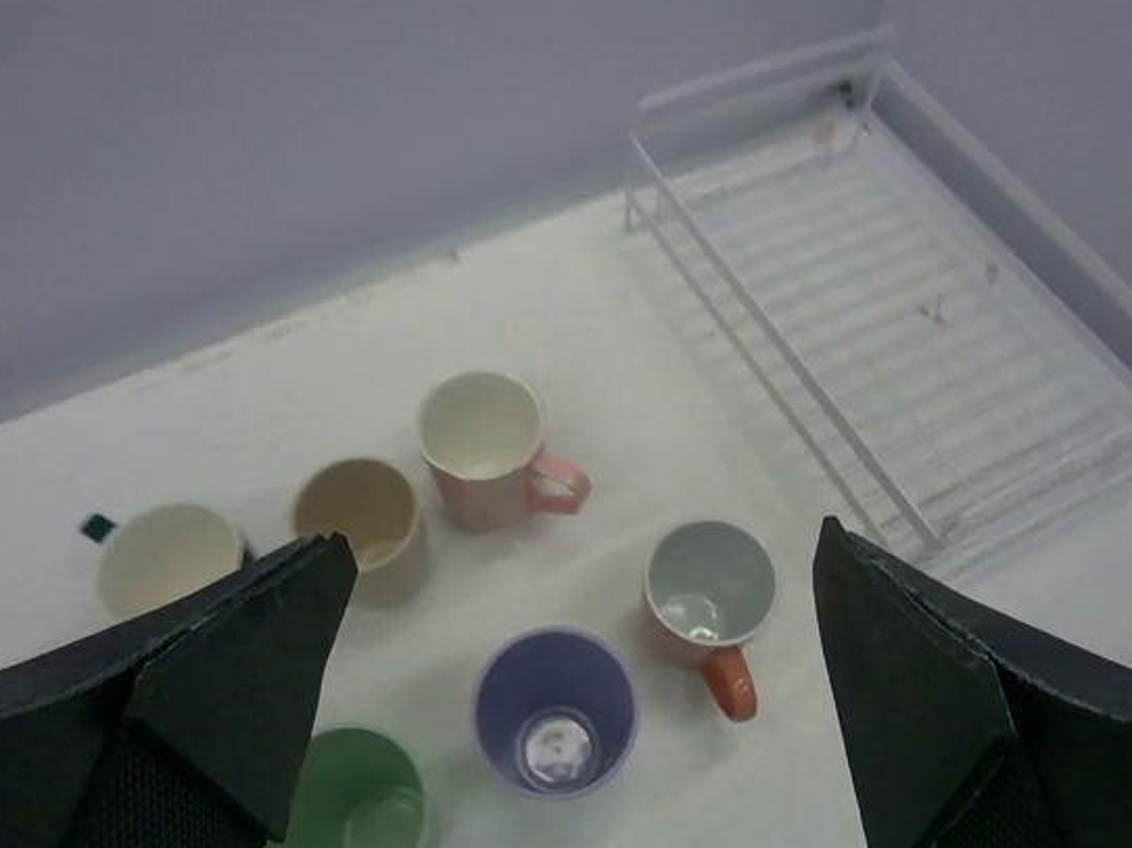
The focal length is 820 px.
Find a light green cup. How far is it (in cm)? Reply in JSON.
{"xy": [360, 828], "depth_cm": 49.8}
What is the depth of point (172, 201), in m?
0.591
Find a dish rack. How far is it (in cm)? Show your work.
Position in the image: (934, 385)
Edges: (671, 89), (1100, 491)
Size in pixels = sqrt((1100 - 671)^2 + (491 - 89)^2) = 588 px
Real size ≈ 50.8 cm
Depth = focal length * real size / size in pixels = 820 * 50.8 / 588 = 70.8 cm
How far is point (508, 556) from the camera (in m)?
0.591
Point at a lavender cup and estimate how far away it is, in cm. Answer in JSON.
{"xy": [554, 702], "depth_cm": 51.3}
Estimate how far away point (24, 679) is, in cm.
8.5
